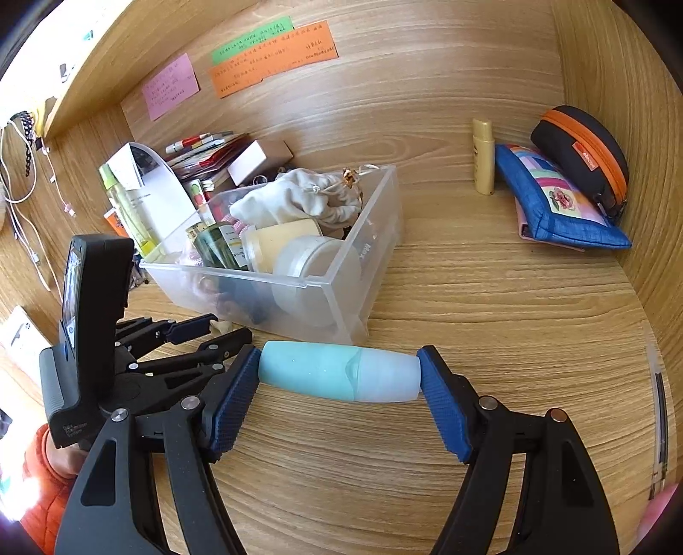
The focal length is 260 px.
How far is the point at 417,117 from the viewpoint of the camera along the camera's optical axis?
0.30m

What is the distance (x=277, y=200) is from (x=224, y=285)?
0.276ft

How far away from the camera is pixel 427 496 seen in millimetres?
102

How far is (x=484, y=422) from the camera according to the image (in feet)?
0.21

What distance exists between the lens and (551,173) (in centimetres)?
18.4

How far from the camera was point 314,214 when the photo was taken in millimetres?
225

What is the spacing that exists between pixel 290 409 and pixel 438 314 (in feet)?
0.43

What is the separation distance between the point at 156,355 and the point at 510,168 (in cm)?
44.6

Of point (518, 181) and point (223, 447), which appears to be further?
point (518, 181)

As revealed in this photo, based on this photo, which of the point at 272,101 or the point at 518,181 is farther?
the point at 272,101

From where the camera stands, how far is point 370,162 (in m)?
0.36

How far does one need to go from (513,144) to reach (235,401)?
0.42 metres

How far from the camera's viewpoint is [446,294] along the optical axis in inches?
8.06

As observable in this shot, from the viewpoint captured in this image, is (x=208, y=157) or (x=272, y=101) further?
(x=272, y=101)

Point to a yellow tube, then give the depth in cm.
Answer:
(483, 158), 26.7 cm

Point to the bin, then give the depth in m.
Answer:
[337,290], 0.140 m

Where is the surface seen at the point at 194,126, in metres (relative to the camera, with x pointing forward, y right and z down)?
(0.369, -0.263, -0.287)

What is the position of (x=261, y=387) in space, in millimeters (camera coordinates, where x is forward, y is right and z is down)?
(183, -57, 79)

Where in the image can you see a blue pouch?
(559, 205)

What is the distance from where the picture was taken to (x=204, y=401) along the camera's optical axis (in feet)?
0.24
